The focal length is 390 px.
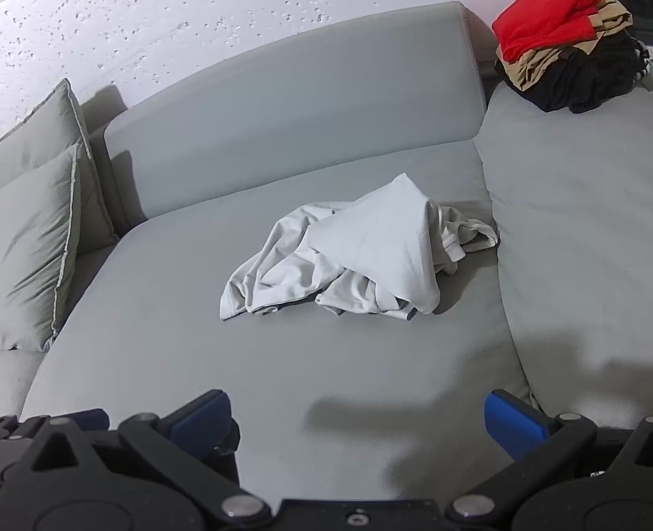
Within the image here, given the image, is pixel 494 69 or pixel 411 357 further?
pixel 494 69

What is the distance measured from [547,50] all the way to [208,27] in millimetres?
665

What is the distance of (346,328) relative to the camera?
1.271ft

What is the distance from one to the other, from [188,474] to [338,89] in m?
0.686

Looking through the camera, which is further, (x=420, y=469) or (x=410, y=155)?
(x=410, y=155)

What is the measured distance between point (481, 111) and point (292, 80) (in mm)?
337

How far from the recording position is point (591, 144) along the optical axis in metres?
0.387

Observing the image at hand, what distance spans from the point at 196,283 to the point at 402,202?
0.334 metres

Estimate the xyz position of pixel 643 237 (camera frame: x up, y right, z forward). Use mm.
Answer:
(34, 289, 279)

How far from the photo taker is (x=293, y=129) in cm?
70.2

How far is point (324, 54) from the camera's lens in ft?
2.087

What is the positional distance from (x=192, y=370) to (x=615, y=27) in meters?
0.722

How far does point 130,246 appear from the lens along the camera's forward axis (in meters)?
0.777

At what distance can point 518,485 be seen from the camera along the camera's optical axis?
0.185 feet

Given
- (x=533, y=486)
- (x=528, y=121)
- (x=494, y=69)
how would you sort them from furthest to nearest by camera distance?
(x=494, y=69) > (x=528, y=121) > (x=533, y=486)

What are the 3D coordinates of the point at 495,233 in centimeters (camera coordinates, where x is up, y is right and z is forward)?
(3.9, 19.1, 42.1)

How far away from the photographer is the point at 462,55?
0.573 meters

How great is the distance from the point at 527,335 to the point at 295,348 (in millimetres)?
223

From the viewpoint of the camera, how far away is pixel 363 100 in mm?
648

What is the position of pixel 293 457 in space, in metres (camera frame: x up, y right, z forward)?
(-0.156, -0.030, 0.298)

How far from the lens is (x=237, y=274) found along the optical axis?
0.518 meters

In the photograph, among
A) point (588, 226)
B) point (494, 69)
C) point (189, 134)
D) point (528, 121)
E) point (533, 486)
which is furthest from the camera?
point (189, 134)

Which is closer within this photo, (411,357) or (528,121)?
(411,357)
